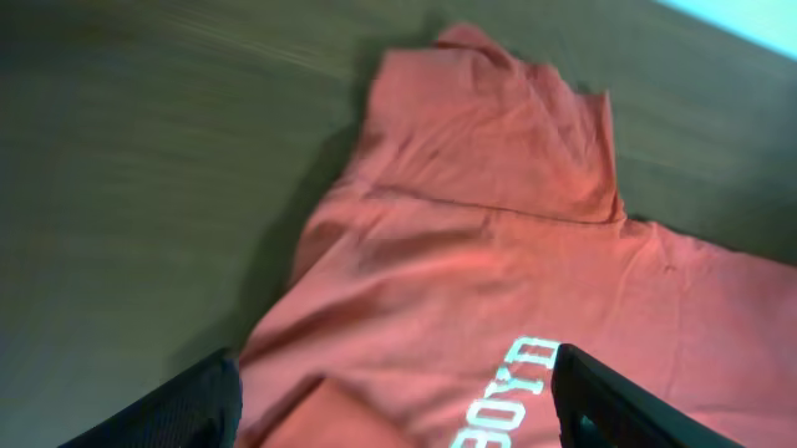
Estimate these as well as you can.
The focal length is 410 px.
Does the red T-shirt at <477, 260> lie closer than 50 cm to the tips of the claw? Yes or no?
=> Yes.
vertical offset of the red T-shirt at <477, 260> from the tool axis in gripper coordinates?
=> Down: 7.3 cm.
